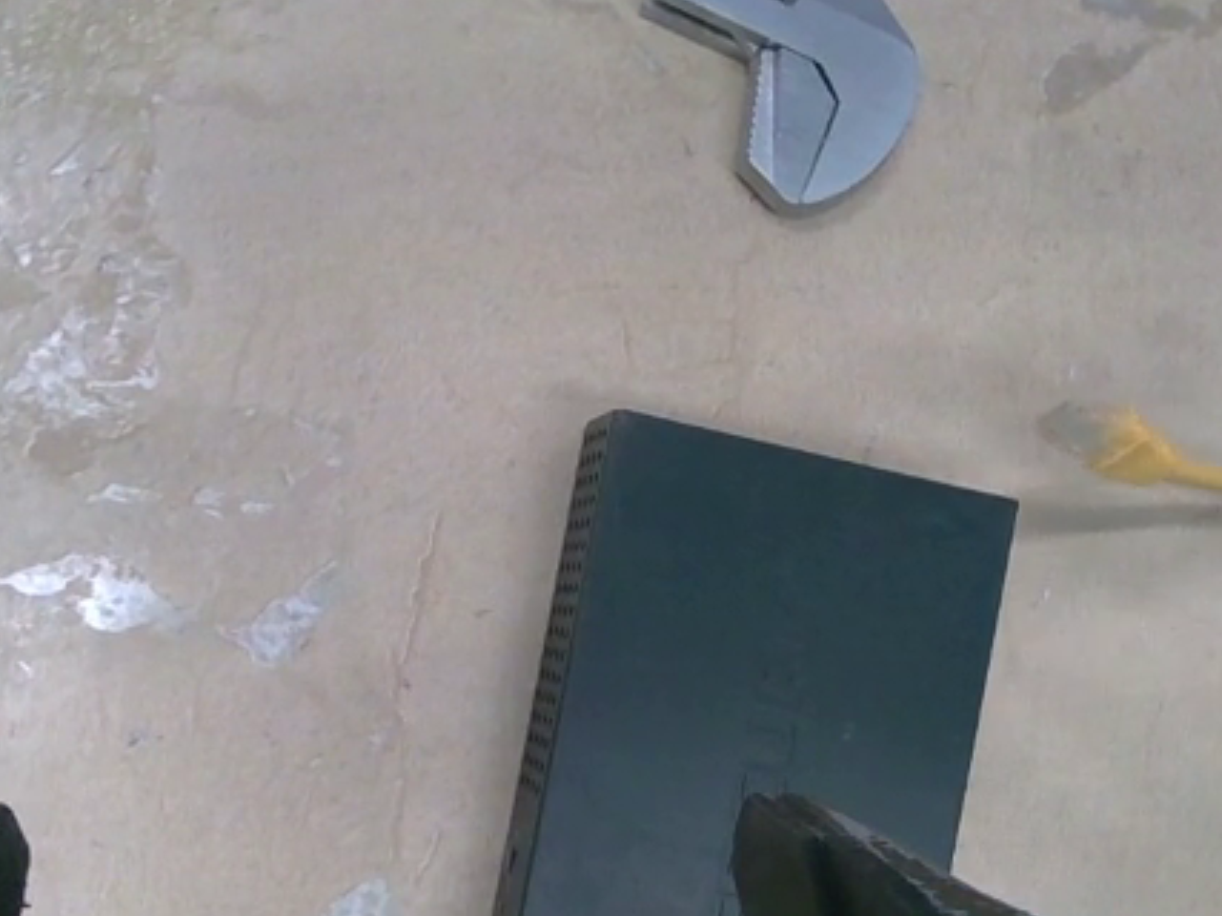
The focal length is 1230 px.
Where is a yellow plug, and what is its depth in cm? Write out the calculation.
Position in the image: (1111, 439)
Endpoints: (1057, 407), (1200, 492)
Size in the image = √((1200 − 1057)² + (492 − 407)²) = 166 px
Real size ≈ 4.5 cm
Depth = focal length × real size / size in the image = 1230 × 4.5 / 166 = 33.3 cm
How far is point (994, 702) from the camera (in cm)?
31.3
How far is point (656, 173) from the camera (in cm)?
29.5
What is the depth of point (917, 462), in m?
0.31
